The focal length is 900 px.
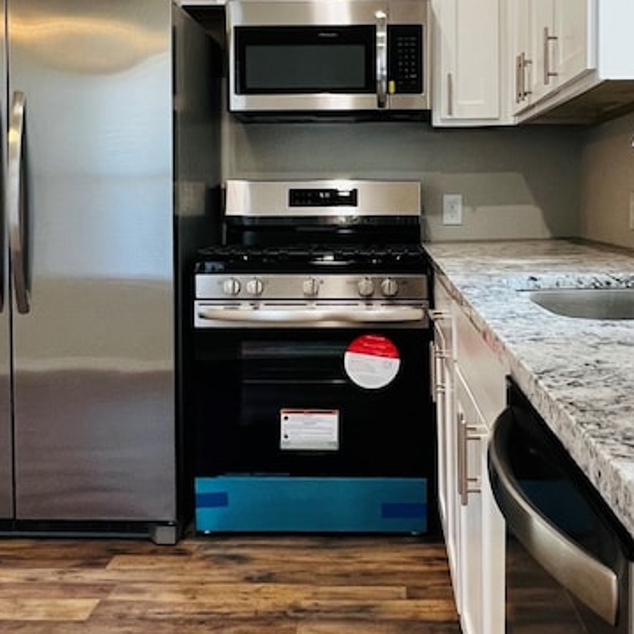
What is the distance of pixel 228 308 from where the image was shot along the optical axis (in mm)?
2793

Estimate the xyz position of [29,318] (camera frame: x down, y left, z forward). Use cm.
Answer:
(0, 87, 281)

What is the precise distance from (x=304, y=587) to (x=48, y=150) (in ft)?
4.82

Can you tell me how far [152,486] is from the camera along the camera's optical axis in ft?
9.29

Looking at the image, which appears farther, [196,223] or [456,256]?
[196,223]

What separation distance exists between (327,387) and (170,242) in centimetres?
65

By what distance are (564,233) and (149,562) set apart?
193 centimetres

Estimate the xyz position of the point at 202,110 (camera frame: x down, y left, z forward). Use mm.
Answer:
(-717, 397, 3108)

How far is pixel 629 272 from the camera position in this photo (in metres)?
1.87

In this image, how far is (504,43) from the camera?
121 inches

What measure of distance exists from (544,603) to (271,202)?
2570 millimetres

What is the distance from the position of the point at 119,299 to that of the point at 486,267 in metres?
1.20

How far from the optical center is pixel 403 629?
2.24 meters

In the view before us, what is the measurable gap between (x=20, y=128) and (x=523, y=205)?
185 centimetres

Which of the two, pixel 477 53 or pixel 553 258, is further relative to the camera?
pixel 477 53

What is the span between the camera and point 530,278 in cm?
185

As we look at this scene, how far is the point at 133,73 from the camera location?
269 centimetres

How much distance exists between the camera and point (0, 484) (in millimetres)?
2882

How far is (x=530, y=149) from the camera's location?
341 centimetres

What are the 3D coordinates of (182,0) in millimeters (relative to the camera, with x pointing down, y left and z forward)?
(-1102, 468, 3101)
